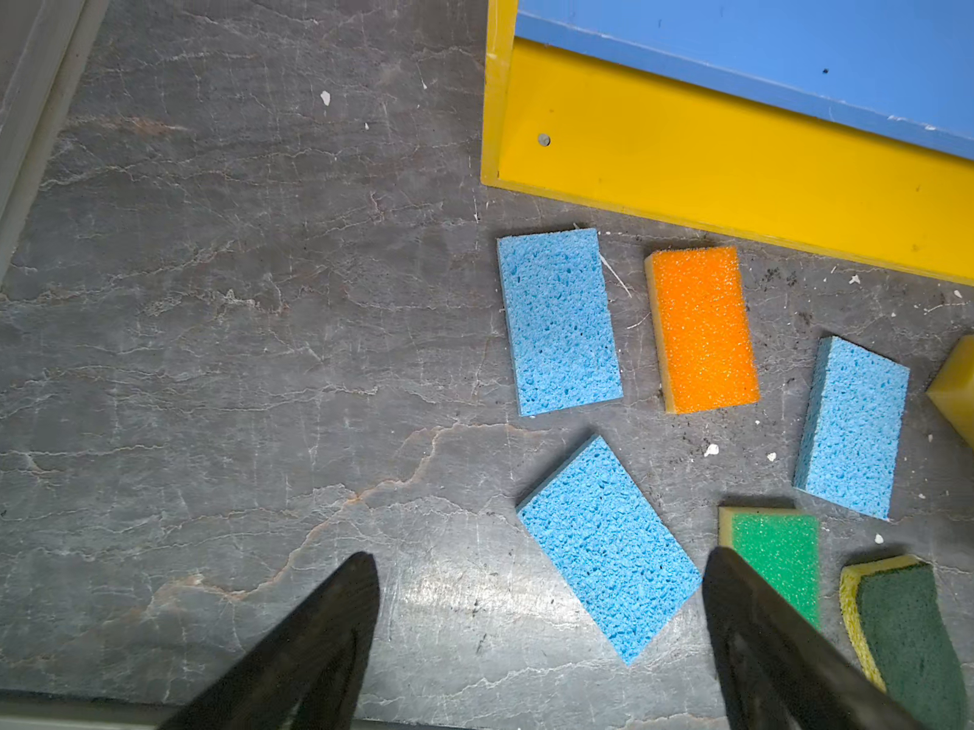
After a top-bottom mirror of this image, would the scourer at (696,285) sit in the left or right half?
right
If the arm picks up the scourer and sets it down on the light blue sponge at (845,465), is its sideways motion in the image leftward?
no
If each object's y is its pixel distance from the top edge of the image, which is farther from zero, the scourer or the light blue sponge?
the light blue sponge
Hit the light blue sponge from its left side, as seen in the image: would it move toward the picture's middle?
no
If each object's y is its pixel distance from the top edge of the image, which is nearer zero, the scourer or the light blue sponge?
the scourer
